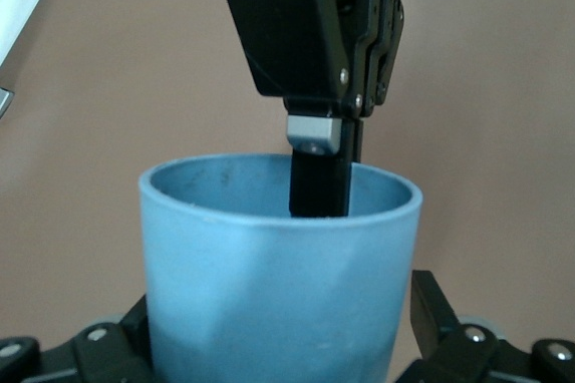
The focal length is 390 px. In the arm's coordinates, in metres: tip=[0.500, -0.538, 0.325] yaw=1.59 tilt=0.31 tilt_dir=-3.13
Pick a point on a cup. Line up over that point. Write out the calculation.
Cup: pixel (272, 275)
Going straight down, the gripper lands at: (299, 294)
Error right in the picture ≈ -0.002 m
Error up in the picture ≈ 0.015 m
Picture right, in the arm's axes = (cos(yaw), sin(yaw)) = (cos(1.59), sin(1.59)) = (-0.019, 1.000)
Picture up, in the arm's axes = (-sin(yaw), cos(yaw)) = (-1.000, -0.019)
Move = error right · picture right + error up · picture up = -0.002 · (-0.019, 1.000) + 0.015 · (-1.000, -0.019) = (-0.015, -0.002) m
New position = tip + move = (0.500, -0.538) + (-0.015, -0.002) = (0.485, -0.540) m
Distance to move = √((-0.015)² + (-0.002)²) = 0.015 m
Lined up before moving (within 0.02 m)? 0.015 < 0.02, so yes
